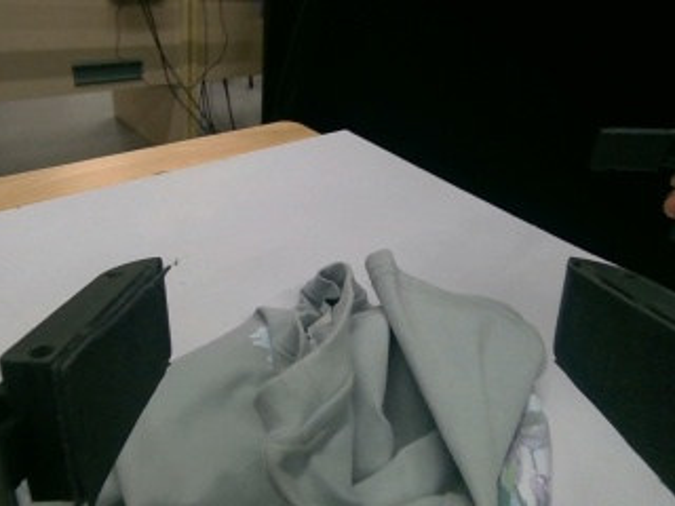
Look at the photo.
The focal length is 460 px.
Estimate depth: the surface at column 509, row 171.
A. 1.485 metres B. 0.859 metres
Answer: B
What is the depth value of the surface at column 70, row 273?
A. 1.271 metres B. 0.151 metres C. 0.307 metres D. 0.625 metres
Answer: C
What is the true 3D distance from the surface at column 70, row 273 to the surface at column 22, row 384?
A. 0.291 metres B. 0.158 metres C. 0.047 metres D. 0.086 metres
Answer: A
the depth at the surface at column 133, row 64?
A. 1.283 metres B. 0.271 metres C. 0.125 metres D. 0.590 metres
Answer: A
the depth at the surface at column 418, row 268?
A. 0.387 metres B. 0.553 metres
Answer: A
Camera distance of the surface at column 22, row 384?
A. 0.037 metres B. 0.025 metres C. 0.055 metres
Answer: C
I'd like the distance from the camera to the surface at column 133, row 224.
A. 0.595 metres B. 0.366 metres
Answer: B
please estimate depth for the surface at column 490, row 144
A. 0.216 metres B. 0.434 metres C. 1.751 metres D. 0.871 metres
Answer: D
